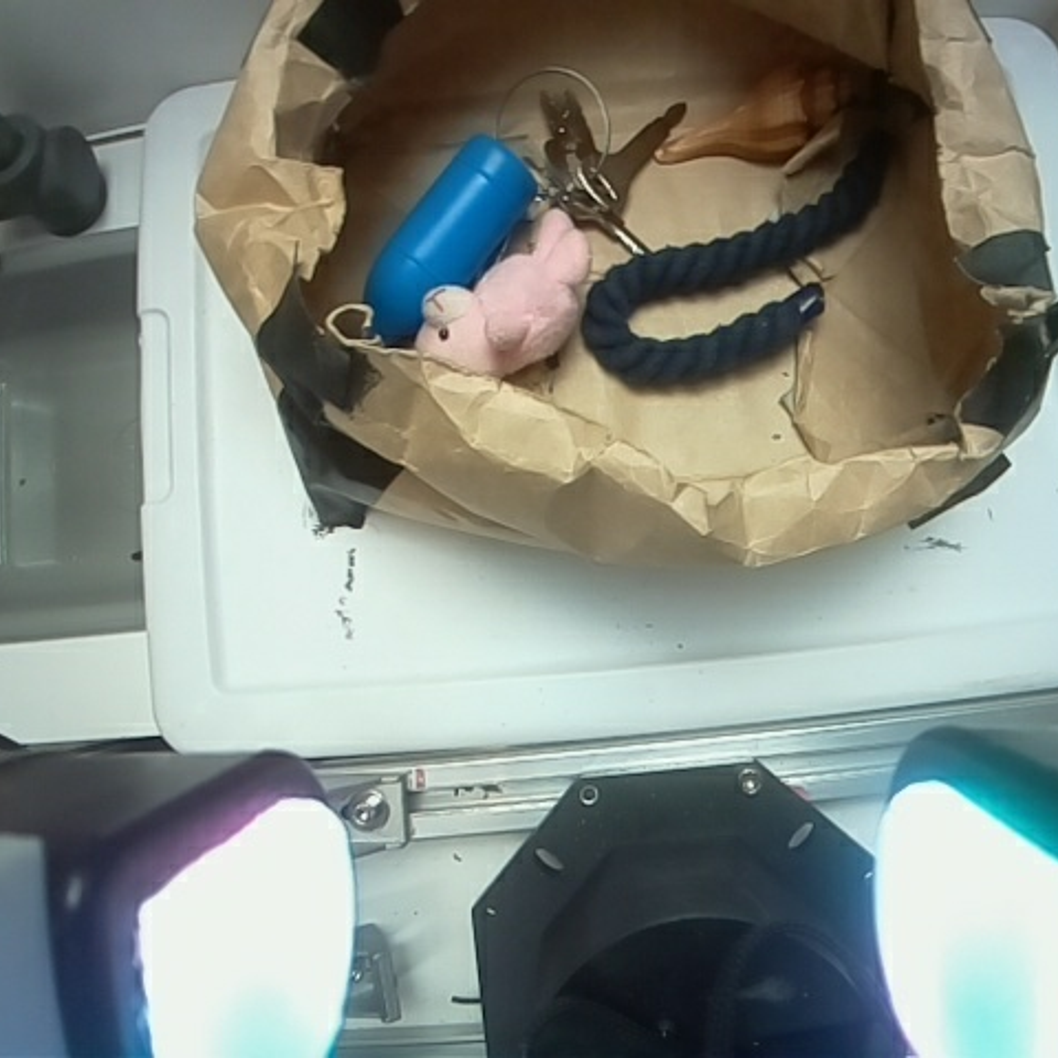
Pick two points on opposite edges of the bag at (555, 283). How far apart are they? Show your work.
Physical size: about 23.1 cm
Edges: (221, 283), (1048, 283)
Apparent size = 1048 - 221 = 827 px
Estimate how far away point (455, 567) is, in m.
0.28
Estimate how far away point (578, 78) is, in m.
0.29
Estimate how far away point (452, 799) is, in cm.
27.8
